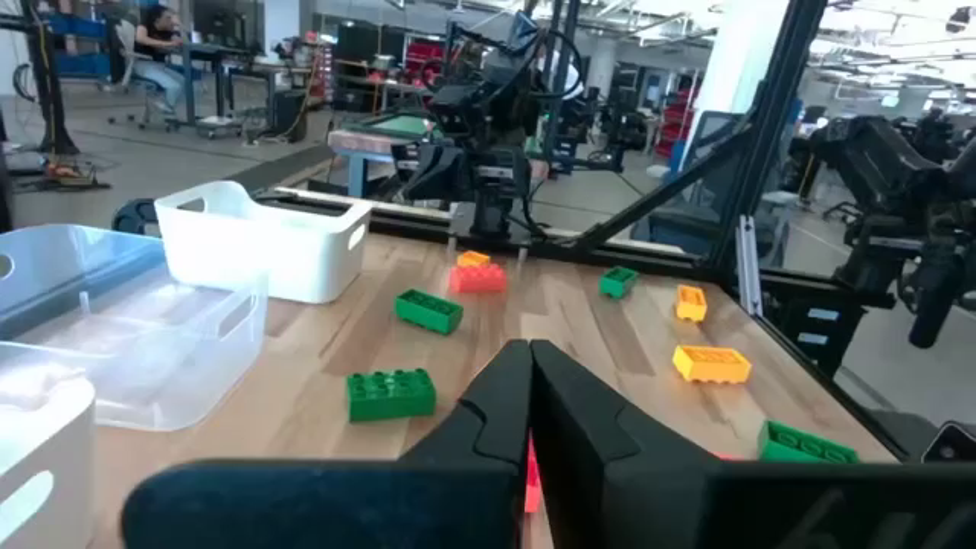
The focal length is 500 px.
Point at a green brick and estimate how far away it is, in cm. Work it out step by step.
Location: (391, 395)
Edges: (347, 398), (435, 391)
Apparent size = √((435 − 347)² + (398 − 391)²) = 88 px
Real size ≈ 6.4 cm
Depth = focal length × real size ÷ apparent size = 500 × 6.4 ÷ 88 = 36.4 cm
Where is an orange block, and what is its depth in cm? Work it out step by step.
Location: (717, 365)
Edges: (674, 362), (750, 366)
Apparent size = √((750 − 674)² + (366 − 362)²) = 76 px
Real size ≈ 7.1 cm
Depth = focal length × real size ÷ apparent size = 500 × 7.1 ÷ 76 = 46.7 cm
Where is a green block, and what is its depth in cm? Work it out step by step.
Location: (787, 444)
Edges: (758, 440), (846, 447)
Apparent size = √((846 − 758)² + (447 − 440)²) = 88 px
Real size ≈ 6.2 cm
Depth = focal length × real size ÷ apparent size = 500 × 6.2 ÷ 88 = 35.2 cm
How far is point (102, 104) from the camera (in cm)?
513.2
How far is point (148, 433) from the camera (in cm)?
31.5
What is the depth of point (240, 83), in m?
4.847
